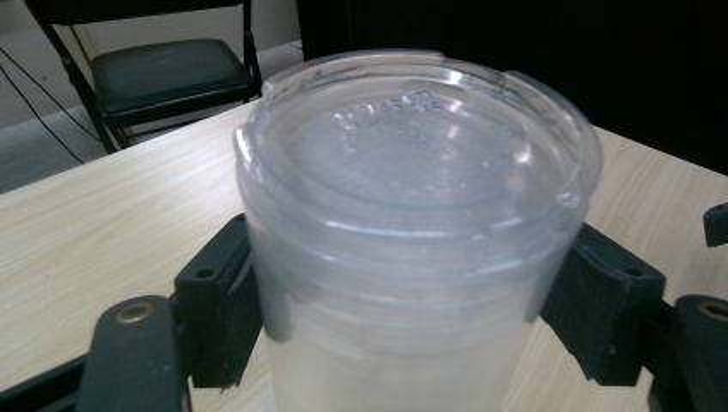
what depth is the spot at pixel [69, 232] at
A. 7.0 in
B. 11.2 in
B
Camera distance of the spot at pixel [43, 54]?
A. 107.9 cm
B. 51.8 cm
A
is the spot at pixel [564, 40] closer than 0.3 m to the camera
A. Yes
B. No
B
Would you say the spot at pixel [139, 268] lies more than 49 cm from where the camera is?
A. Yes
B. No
B
